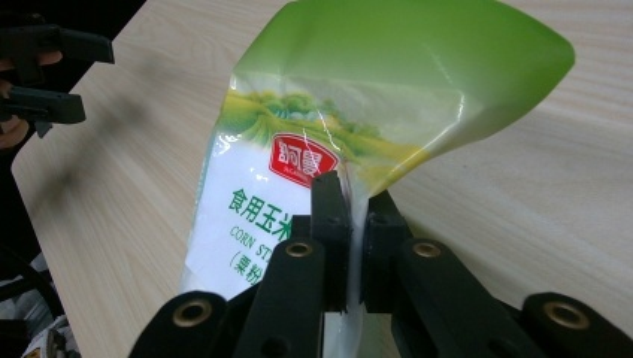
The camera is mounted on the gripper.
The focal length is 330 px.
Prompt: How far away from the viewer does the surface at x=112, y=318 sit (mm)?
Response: 229

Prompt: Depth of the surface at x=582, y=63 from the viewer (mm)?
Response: 164

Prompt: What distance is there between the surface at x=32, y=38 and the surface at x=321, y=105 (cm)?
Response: 29.7

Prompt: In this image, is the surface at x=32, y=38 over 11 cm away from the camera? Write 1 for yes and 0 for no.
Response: 1

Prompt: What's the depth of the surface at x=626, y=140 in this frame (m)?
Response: 0.143

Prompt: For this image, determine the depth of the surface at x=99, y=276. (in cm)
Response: 25.4

